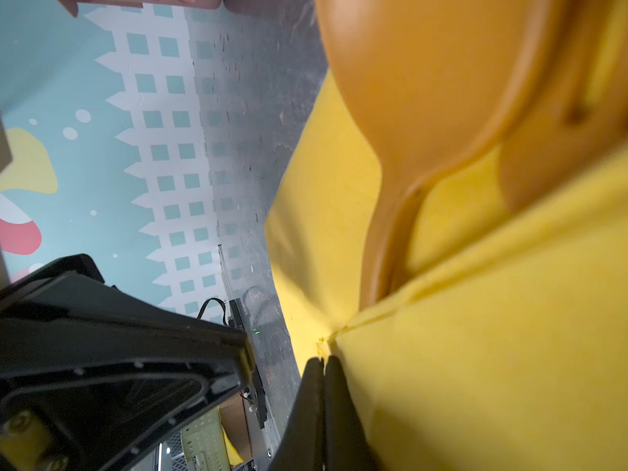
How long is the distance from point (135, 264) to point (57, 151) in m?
0.241

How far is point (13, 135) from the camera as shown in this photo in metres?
0.458

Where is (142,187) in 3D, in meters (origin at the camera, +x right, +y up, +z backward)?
(-0.356, 0.096, -0.560)

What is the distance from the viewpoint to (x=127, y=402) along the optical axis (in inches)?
4.46

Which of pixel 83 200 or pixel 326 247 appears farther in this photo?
pixel 83 200

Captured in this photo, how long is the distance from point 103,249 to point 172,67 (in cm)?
37.4

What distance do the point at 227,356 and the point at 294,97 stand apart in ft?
0.287

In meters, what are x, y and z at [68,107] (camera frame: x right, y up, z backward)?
(-0.433, 0.212, -0.473)

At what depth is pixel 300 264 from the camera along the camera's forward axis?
119 mm

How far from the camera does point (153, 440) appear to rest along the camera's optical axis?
0.098 m

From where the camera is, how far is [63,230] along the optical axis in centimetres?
53.0

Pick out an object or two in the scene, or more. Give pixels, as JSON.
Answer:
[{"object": "orange spoon", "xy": [424, 81]}, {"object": "paper napkin", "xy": [526, 326]}]

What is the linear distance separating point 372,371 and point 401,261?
0.034 m

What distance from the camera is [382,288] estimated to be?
6.9 centimetres

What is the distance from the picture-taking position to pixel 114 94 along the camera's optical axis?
1.616 feet

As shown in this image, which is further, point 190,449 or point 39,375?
point 190,449

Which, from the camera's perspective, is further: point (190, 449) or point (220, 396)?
point (190, 449)

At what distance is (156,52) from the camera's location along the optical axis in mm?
499
